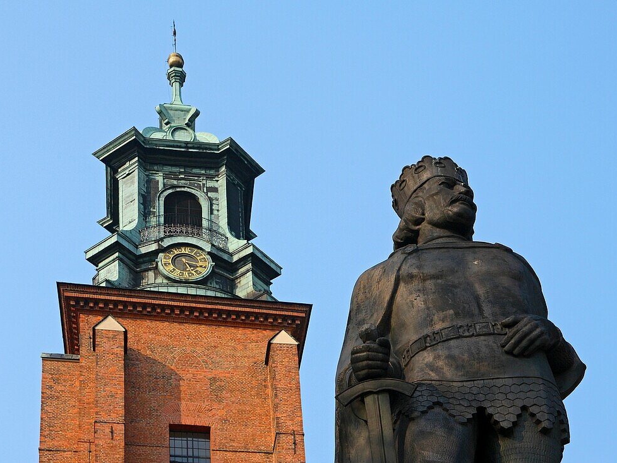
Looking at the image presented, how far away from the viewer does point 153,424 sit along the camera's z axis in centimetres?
6486

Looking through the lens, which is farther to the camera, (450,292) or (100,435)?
(100,435)

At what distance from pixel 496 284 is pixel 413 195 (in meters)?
1.26

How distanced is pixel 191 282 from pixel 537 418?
59.9 metres

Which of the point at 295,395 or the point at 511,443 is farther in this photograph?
the point at 295,395

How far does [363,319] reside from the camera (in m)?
12.8

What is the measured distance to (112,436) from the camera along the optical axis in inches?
2451

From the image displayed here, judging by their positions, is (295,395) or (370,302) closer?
(370,302)

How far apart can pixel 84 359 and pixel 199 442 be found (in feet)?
15.1

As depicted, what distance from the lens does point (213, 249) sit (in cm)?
7234

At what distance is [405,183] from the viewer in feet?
45.0

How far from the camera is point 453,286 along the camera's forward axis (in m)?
12.5

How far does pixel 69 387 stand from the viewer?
65944 millimetres

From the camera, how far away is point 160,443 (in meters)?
64.2

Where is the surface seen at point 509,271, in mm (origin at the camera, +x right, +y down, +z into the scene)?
(1194, 236, 12663)

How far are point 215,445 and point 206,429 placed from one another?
0.91 m

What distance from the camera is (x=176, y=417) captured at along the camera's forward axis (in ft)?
214

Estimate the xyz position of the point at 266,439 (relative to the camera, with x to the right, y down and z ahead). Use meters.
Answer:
(-1.29, 6.36, 65.15)

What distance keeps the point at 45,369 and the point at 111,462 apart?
6642 mm

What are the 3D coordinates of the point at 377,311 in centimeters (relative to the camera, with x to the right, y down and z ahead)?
(41, 47, 1273)

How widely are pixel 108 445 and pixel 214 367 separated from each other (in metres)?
6.95
